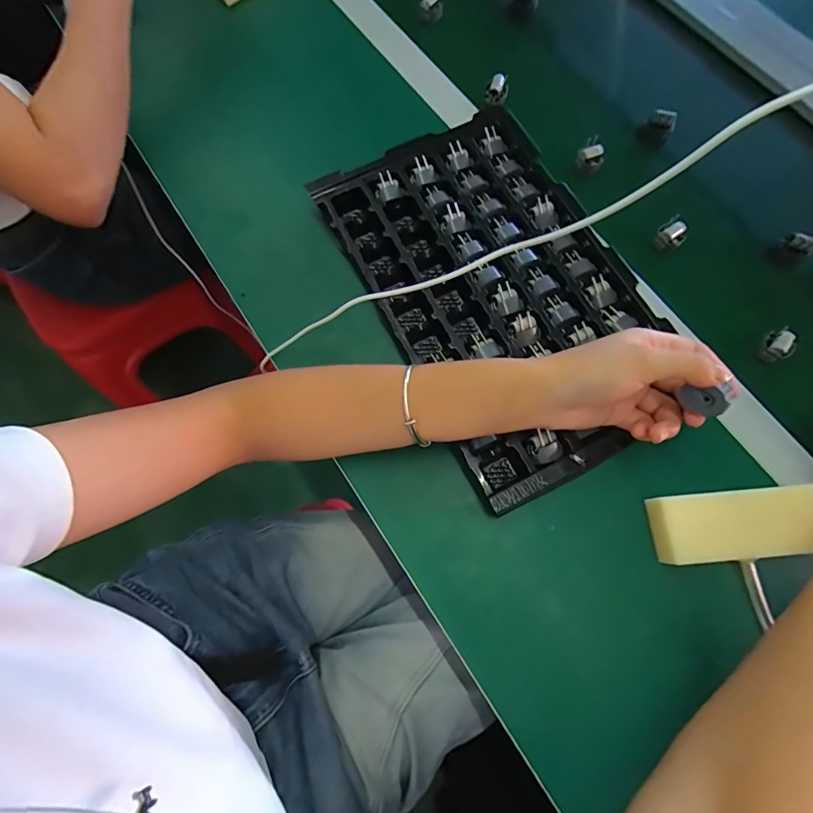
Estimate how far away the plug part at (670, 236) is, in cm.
42.5
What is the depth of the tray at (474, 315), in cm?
39.3
